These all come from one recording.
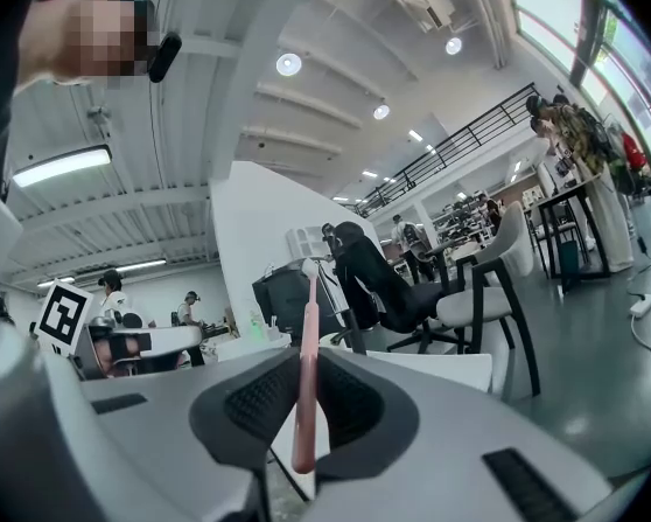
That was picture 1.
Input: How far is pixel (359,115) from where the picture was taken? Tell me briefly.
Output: Approximately 5.19m.
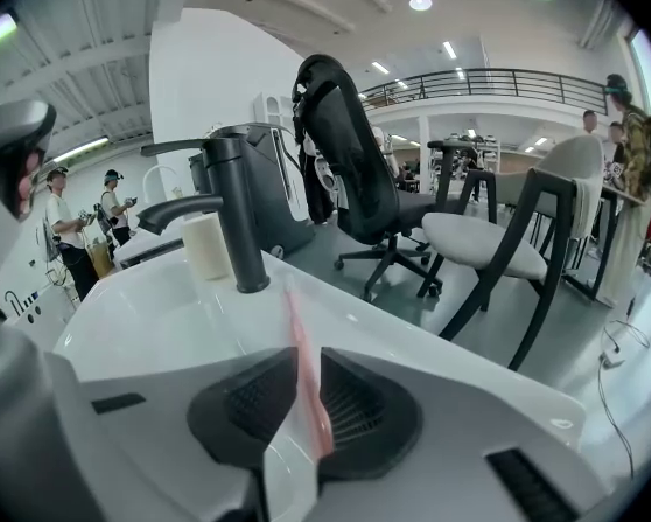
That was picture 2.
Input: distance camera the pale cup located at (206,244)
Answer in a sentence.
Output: I'd estimate 0.22m.
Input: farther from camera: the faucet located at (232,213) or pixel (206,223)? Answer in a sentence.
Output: Pixel (206,223) is further away.
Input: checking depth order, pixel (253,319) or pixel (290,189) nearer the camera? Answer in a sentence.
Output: Pixel (253,319) is nearer.
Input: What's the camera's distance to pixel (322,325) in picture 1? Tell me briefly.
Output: Roughly 1.57m.
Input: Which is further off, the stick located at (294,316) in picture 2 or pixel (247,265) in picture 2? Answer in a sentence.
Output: It's pixel (247,265) in picture 2.
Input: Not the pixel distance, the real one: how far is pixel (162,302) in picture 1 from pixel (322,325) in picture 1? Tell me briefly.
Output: Looks like 4.22m.
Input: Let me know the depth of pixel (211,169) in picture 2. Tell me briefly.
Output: Maybe 0.15m.
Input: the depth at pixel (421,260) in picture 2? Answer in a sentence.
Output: It's roughly 1.19m from the lens.
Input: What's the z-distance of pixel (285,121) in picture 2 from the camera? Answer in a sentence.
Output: It's roughly 2.08m from the lens.
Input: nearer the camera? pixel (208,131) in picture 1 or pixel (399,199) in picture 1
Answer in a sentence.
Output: I'd say pixel (208,131) in picture 1.
